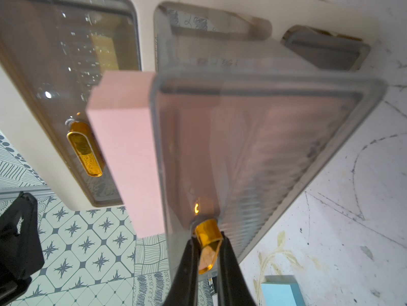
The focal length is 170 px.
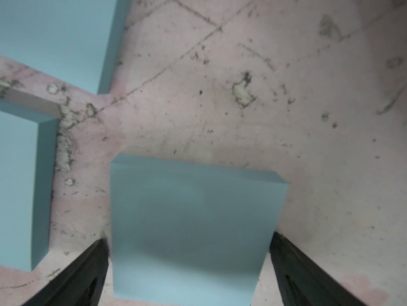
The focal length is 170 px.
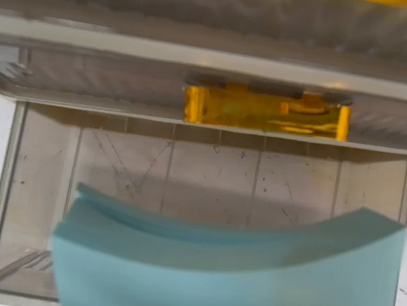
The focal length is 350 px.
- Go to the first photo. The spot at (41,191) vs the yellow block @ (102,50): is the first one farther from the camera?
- Yes.
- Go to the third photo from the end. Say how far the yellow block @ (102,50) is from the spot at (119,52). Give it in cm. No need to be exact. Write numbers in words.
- One centimetre.
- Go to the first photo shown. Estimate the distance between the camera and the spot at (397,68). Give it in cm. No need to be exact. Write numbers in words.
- Eleven centimetres.
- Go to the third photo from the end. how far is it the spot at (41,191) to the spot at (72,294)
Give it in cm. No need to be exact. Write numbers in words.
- Thirty-eight centimetres.
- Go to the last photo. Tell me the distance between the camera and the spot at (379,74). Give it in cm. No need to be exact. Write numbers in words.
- Seven centimetres.
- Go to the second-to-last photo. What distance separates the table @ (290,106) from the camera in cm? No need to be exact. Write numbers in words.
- Eight centimetres.
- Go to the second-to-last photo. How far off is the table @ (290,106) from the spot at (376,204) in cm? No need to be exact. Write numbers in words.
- Seven centimetres.
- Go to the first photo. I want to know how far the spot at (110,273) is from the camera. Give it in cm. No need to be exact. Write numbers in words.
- Fifty-nine centimetres.
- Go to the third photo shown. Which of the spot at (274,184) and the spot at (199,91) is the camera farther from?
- The spot at (274,184).
